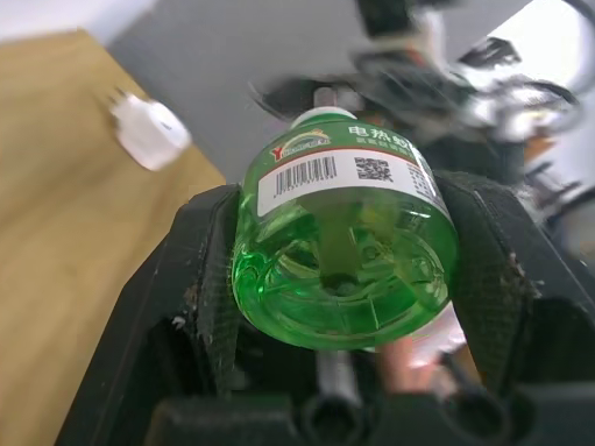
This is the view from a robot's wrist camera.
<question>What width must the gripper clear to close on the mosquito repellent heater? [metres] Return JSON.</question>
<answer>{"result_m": 0.086}</answer>
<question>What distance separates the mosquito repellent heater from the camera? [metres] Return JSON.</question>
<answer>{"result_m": 0.463}</answer>
